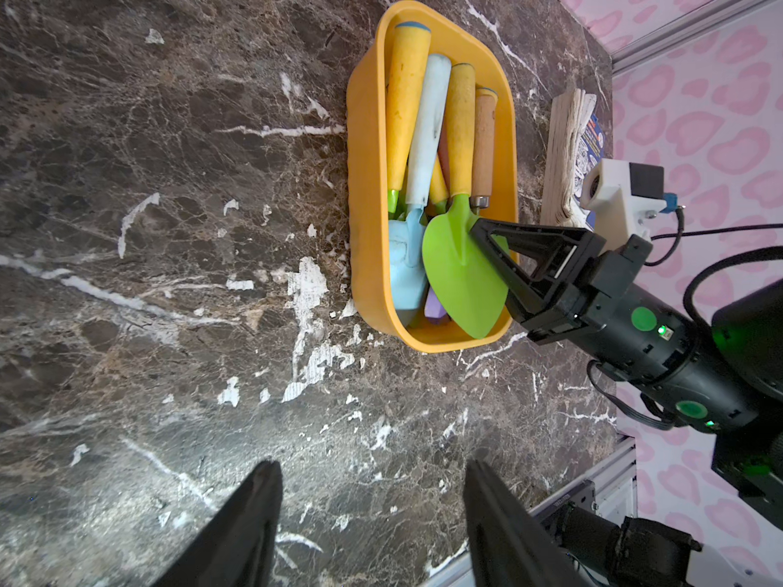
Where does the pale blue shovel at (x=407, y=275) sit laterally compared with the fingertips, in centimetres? right 2.9
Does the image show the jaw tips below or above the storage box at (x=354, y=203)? below
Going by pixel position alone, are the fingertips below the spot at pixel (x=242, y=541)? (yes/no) no
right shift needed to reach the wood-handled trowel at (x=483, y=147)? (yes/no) yes
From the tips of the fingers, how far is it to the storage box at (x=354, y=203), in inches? 8.1
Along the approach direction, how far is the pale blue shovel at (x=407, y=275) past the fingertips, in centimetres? 18.1
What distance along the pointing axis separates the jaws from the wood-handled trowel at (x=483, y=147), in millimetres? 242
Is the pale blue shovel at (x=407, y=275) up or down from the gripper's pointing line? down
